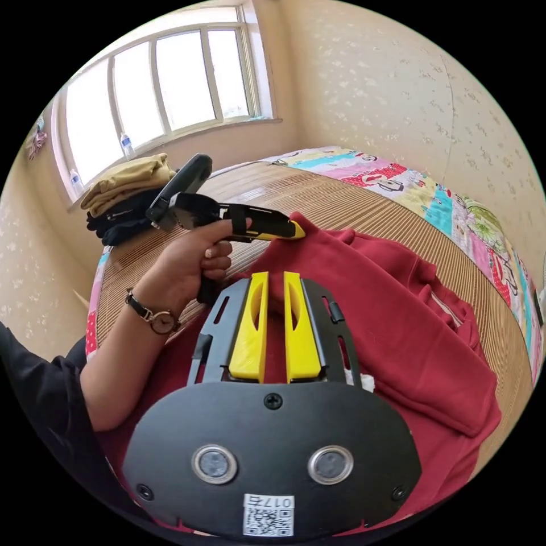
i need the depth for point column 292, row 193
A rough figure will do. Looks like 49 centimeters.
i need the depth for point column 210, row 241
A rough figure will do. Looks like 18 centimeters.
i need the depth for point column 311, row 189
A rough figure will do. Looks like 50 centimeters.
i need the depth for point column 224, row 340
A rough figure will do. Looks like 7 centimeters.
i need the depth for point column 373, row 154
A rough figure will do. Looks like 93 centimeters.
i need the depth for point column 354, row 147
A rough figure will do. Looks like 101 centimeters.
